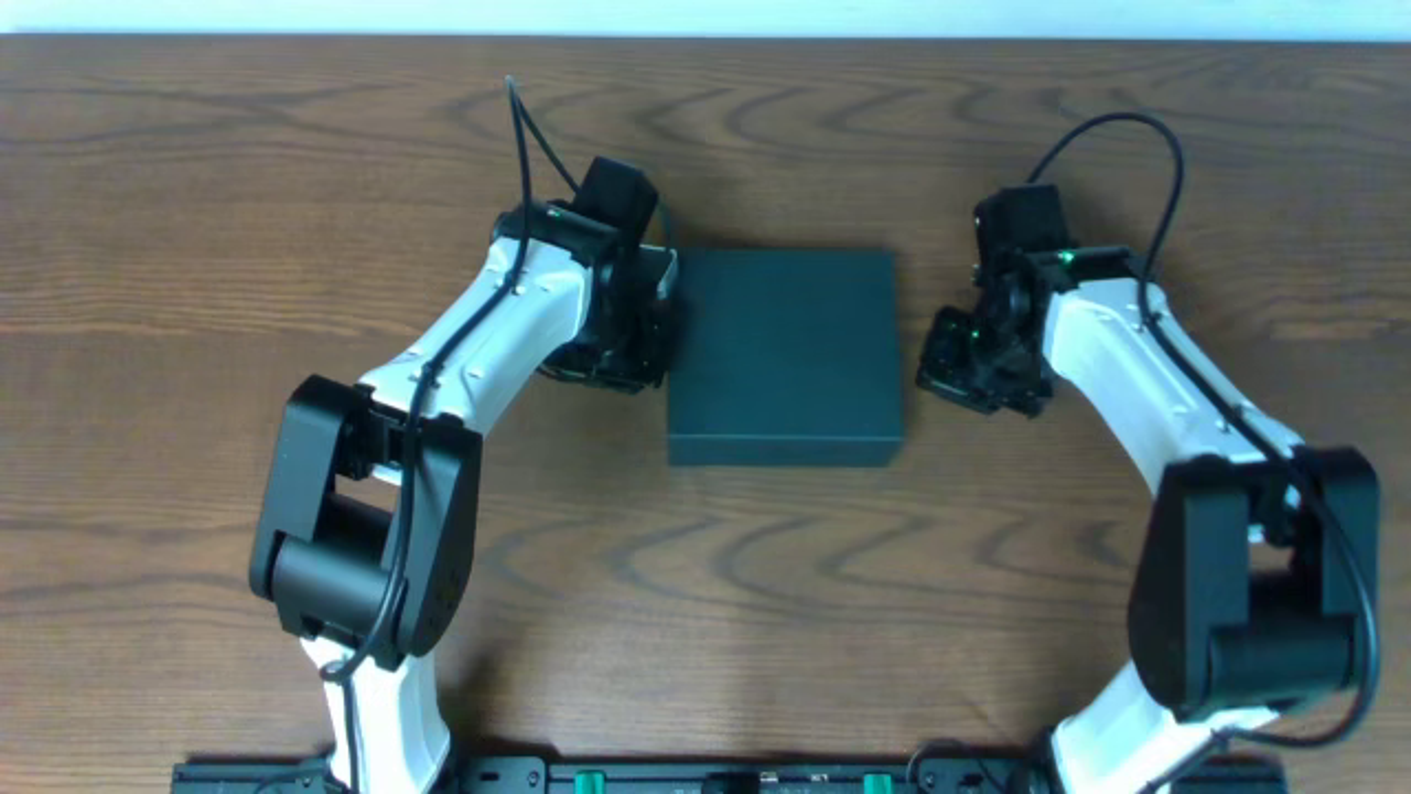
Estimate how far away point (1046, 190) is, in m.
0.72
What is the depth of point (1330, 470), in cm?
45.8
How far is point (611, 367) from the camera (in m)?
0.80
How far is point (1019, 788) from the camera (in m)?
0.72
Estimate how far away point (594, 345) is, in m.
0.76
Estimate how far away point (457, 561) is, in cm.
51.4
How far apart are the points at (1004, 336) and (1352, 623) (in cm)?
27.7
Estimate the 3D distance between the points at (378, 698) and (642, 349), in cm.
34.8
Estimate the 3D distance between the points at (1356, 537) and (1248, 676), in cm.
8.0
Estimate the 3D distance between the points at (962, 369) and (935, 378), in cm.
2.2
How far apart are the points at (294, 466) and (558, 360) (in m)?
0.35
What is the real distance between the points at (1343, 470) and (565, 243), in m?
0.43
